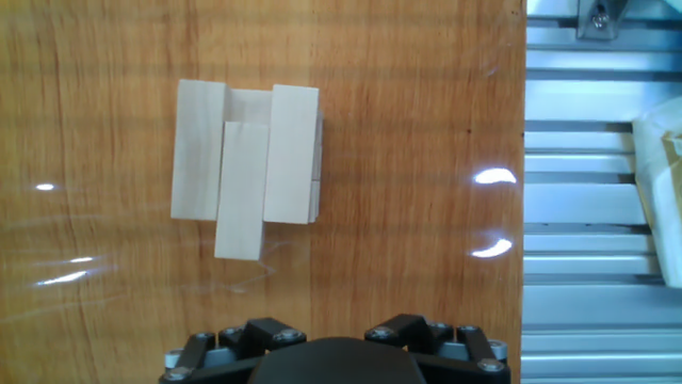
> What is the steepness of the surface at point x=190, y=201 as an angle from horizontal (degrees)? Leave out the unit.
2
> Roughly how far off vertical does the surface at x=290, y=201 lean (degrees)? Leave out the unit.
86
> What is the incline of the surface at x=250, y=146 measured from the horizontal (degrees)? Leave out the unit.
1
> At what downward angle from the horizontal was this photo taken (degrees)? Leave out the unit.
86
